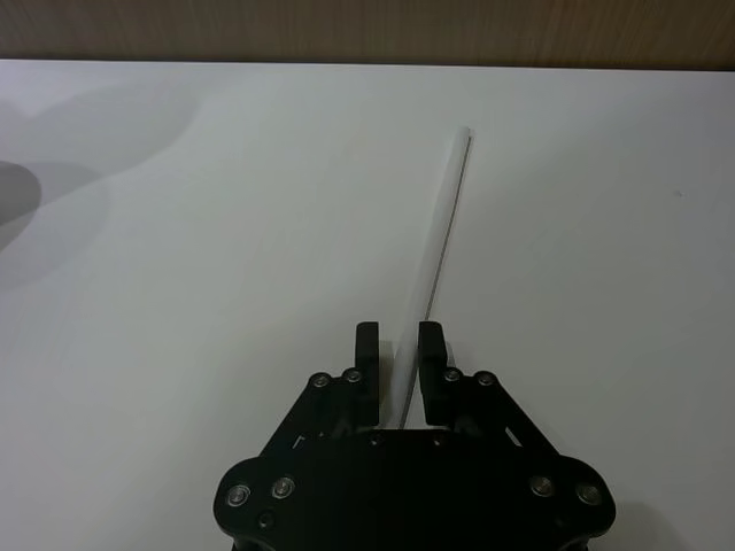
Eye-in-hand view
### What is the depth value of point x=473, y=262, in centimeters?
Roughly 20.5 cm.

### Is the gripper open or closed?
The gripper is open.

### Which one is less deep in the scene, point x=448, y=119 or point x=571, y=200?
Should be point x=571, y=200.

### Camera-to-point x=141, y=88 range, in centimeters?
29.0 cm from the camera.

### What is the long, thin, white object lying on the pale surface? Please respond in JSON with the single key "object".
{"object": "straw"}

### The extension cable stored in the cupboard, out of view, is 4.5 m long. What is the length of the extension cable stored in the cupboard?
4.5 m

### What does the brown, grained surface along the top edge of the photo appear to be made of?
It appears to be made of wood or a wood-effect material.

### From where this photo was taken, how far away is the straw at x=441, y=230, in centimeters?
It's roughly 21.4 cm from the lens.

